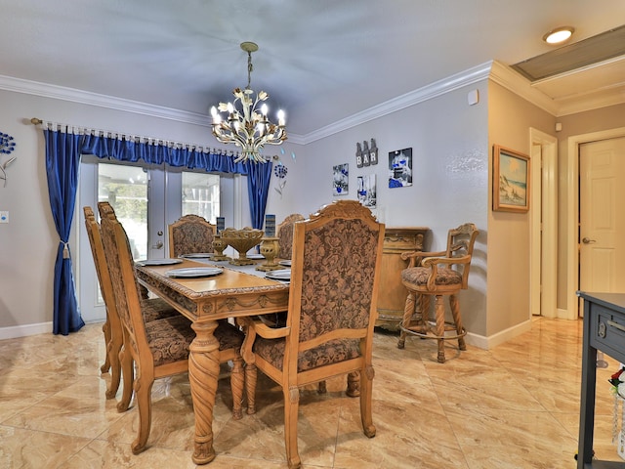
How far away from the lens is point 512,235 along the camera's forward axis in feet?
10.0

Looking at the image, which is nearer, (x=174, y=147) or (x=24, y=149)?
(x=24, y=149)

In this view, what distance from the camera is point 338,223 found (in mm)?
1397

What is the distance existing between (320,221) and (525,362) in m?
2.27

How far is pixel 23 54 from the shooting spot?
2.63m

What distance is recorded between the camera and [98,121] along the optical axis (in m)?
3.49

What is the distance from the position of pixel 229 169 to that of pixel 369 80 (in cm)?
208

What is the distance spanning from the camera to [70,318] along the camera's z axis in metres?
3.26

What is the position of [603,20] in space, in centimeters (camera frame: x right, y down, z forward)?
(189, -140, 214)

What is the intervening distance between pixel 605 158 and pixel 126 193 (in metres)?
5.26

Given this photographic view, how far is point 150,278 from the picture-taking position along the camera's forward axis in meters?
2.04

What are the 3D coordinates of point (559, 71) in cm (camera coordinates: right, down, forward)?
(220, -145, 294)

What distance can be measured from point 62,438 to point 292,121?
3774 mm

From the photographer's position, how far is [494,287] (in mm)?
2893

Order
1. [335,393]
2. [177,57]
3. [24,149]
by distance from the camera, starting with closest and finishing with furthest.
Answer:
1. [335,393]
2. [177,57]
3. [24,149]

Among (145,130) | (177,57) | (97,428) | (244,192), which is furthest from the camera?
(244,192)

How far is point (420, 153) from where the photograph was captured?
3352 mm

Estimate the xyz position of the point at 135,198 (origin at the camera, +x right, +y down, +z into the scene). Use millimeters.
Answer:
(-2054, -413, 3814)

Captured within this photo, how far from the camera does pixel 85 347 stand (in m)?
2.86

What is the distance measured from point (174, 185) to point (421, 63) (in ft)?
9.91

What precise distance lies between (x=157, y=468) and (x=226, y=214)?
333 centimetres

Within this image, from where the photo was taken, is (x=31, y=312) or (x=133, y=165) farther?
(x=133, y=165)

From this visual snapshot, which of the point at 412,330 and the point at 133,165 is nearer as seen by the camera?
the point at 412,330
